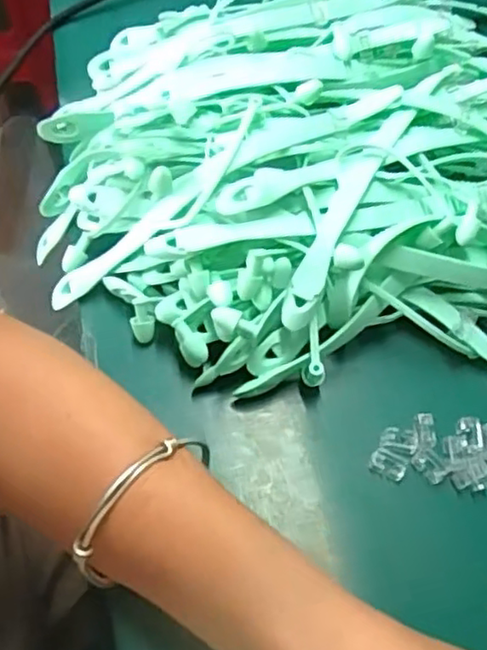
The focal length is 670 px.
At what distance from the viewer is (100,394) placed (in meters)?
0.264

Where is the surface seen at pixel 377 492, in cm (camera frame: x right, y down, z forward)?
(6.5, 8.1, 31.9)

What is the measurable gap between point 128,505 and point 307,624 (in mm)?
73

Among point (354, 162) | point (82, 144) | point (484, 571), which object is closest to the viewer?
point (484, 571)

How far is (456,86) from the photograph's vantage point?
14.80 inches

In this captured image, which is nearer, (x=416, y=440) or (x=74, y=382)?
(x=74, y=382)

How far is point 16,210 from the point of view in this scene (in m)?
0.806

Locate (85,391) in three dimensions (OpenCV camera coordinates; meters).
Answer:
(-0.061, 0.026, 0.264)

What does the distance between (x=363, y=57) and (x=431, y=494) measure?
24.7cm

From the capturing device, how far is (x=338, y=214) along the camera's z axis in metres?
0.329

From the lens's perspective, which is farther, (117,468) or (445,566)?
(445,566)

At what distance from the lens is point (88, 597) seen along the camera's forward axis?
440 mm

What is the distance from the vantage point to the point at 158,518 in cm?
23.2

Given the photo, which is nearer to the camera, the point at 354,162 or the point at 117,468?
the point at 117,468

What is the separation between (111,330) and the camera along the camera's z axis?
358mm

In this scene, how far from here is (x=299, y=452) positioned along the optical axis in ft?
1.057

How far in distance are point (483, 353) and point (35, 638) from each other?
32.4cm

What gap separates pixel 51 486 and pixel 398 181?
22.0cm

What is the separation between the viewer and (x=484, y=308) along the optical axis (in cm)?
34.8

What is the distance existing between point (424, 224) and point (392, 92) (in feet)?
0.273

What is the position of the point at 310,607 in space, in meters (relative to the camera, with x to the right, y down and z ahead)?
(0.021, 0.090, 0.211)

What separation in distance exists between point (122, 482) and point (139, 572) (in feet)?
0.106

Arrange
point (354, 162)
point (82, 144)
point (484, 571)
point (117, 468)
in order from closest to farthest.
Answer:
point (117, 468), point (484, 571), point (354, 162), point (82, 144)
